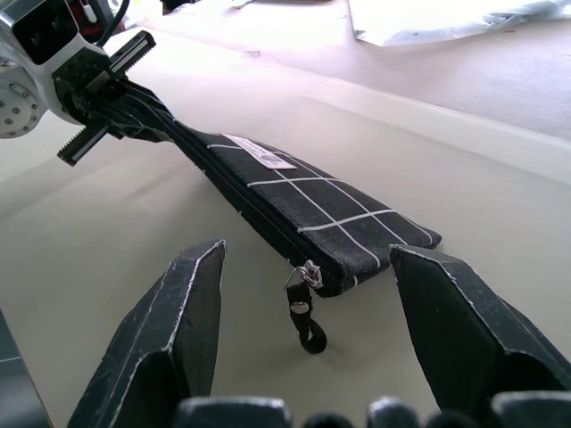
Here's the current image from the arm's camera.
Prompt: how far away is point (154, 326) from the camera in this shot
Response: Maybe 0.060 metres.

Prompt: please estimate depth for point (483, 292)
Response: Depth: 0.068 metres.

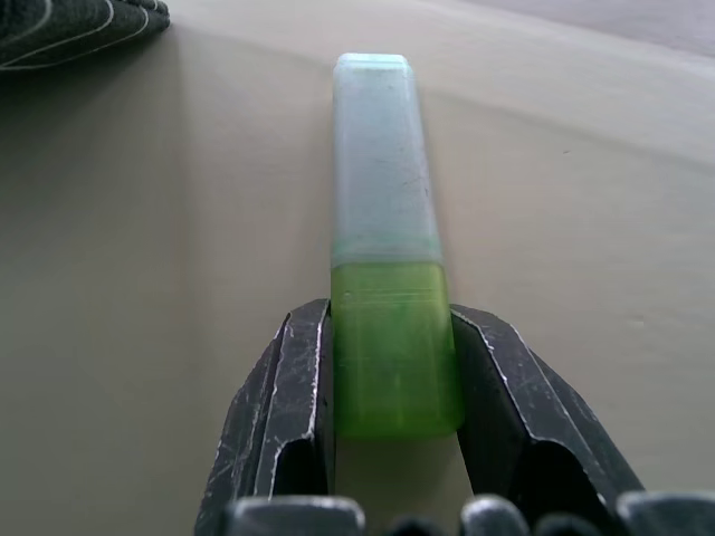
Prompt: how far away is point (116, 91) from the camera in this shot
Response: Maybe 0.145 metres.

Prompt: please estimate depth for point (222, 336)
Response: Depth: 0.104 metres.

